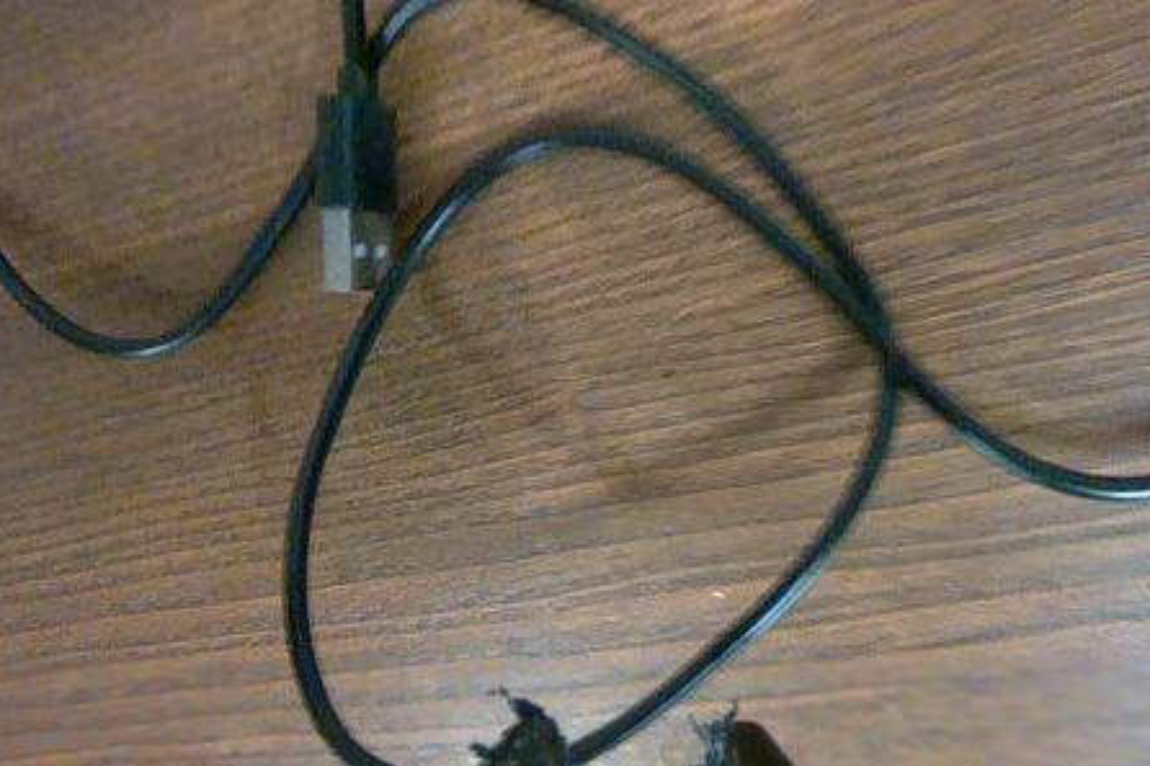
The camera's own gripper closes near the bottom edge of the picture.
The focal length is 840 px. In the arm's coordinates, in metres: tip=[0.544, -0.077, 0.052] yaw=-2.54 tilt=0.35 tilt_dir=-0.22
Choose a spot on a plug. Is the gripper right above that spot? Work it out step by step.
Plug: pixel (354, 117)
Spot straight below the gripper: (726, 597)
Offset right in the picture: about -0.059 m
Offset up in the picture: about 0.079 m
Picture right, in the arm's axes = (cos(yaw), sin(yaw)) = (cos(-2.54), sin(-2.54)) = (-0.824, -0.566)
Picture up, in the arm's axes = (-sin(yaw), cos(yaw)) = (0.566, -0.824)
Move = offset right * picture right + offset up * picture up = -0.059 * (-0.824, -0.566) + 0.079 * (0.566, -0.824) = (0.093, -0.032) m
Target = tip + move = (0.544, -0.077) + (0.093, -0.032) = (0.637, -0.109) m
Length of the move = sqrt(0.093^2 + (-0.032)^2) = 0.098 m
Lined up (within 0.02 m)? 0.098 >= 0.02, so no
